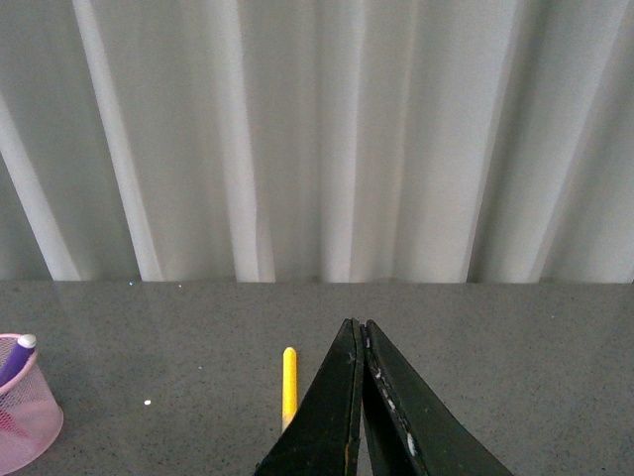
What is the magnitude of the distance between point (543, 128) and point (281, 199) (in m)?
0.376

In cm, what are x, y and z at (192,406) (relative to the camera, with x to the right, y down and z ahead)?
(-13.5, 17.7, 42.5)

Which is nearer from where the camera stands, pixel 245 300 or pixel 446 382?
pixel 446 382

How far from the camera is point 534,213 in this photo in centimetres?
57.5

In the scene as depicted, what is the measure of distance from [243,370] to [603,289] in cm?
56.6

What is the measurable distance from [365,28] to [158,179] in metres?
0.343

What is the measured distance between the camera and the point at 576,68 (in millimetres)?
474

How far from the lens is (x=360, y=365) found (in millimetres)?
82

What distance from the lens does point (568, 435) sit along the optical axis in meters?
0.394

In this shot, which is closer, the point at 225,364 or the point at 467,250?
the point at 225,364

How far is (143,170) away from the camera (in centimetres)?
54.3

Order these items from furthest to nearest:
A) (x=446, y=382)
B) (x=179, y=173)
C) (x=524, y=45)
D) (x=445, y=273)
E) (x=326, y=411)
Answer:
(x=445, y=273) > (x=179, y=173) > (x=524, y=45) > (x=446, y=382) > (x=326, y=411)

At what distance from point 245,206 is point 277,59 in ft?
0.672

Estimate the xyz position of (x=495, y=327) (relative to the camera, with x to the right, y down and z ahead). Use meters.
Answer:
(0.244, 0.116, 0.538)

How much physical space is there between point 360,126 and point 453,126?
12.5cm

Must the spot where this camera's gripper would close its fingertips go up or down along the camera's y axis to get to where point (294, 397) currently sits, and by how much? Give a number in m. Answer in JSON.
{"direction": "down", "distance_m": 0.144}

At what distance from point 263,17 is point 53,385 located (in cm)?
49.6

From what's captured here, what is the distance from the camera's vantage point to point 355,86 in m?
0.478

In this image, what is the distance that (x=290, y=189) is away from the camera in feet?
1.992

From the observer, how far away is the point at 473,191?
21.42 inches

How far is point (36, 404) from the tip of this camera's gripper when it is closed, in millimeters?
406

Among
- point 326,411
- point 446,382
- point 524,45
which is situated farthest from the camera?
point 524,45

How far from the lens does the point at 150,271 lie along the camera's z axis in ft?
2.087

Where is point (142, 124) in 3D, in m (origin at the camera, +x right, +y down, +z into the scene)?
(-0.231, -0.156, 0.518)

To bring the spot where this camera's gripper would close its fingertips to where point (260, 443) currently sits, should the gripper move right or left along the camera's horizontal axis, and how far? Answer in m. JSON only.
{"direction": "left", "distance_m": 0.064}

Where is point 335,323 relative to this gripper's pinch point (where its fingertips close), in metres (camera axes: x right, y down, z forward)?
(0.017, 0.089, 0.445)

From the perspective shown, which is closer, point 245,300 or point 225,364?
point 225,364
